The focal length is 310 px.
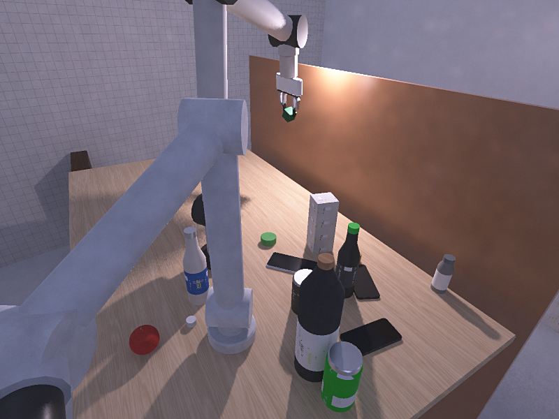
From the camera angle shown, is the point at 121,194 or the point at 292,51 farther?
the point at 121,194

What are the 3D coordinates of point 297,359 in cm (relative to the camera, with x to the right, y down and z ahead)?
(3.9, 32.9, 68.7)

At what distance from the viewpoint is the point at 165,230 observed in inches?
46.52

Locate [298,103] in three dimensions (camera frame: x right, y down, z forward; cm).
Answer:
(7.4, -40.8, 120.7)

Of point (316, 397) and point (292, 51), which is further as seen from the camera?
point (292, 51)

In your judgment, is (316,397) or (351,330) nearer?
(316,397)

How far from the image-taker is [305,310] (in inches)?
23.46

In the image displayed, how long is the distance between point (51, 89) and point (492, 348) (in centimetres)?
276.1

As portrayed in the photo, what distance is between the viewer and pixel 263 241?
3.626 feet

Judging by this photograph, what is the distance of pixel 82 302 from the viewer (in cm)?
34.7

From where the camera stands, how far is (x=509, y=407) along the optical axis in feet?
5.11

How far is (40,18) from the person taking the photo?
1977 mm

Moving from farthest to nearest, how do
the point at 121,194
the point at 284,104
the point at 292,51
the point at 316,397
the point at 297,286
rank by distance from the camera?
the point at 121,194 → the point at 284,104 → the point at 292,51 → the point at 297,286 → the point at 316,397

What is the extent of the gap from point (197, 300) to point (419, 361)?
57.8 cm

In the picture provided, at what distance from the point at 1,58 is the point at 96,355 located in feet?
7.12

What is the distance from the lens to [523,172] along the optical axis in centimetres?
77.0

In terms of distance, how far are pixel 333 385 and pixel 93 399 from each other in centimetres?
49.2

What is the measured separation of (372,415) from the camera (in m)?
0.63

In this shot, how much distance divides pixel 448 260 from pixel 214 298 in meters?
0.64

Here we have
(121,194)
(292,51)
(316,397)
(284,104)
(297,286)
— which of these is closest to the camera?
(316,397)

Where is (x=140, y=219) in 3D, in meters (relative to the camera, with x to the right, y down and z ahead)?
(-0.176, 0.013, 0.398)

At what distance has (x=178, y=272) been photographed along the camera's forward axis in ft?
3.22

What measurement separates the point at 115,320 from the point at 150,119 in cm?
223.8
